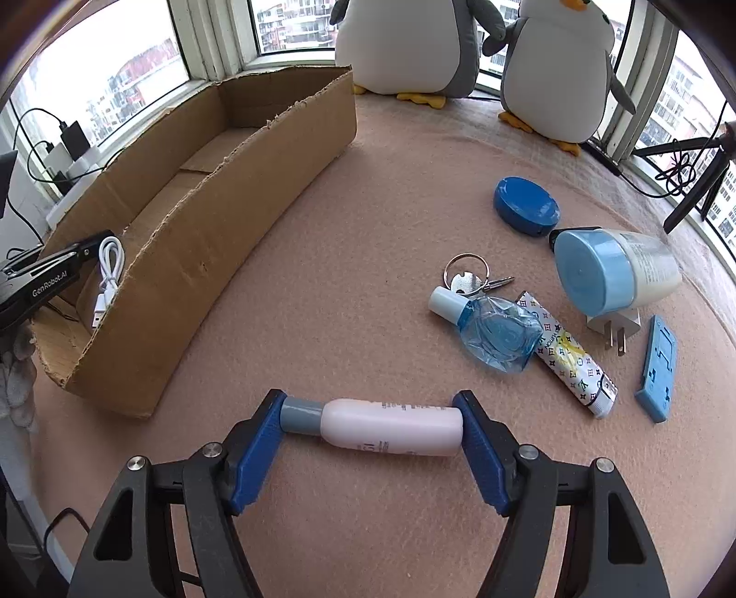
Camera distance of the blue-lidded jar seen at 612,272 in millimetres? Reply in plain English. The estimated depth of the blue-lidded jar seen at 612,272 from the camera is 87 millimeters.
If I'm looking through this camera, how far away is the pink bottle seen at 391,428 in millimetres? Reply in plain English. The pink bottle seen at 391,428 appears at a camera distance of 98 millimeters.
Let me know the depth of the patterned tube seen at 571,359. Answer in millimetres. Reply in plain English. The estimated depth of the patterned tube seen at 571,359 from the camera is 116 millimeters.
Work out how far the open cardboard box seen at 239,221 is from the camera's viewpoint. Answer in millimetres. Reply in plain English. From the lens, the open cardboard box seen at 239,221 is about 127 millimeters away.
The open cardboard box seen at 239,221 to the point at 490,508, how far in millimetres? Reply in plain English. The 3D distance between the open cardboard box seen at 239,221 and the point at 490,508 comes to 183 millimeters.
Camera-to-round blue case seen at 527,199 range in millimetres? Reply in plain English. From where the picture was taken, the round blue case seen at 527,199 is about 159 millimeters away.
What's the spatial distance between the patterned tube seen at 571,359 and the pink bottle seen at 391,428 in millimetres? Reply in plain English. Measured point to point, the patterned tube seen at 571,359 and the pink bottle seen at 391,428 are 97 millimeters apart.
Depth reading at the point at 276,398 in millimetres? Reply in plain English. From the lens, the point at 276,398 is about 105 millimeters away.
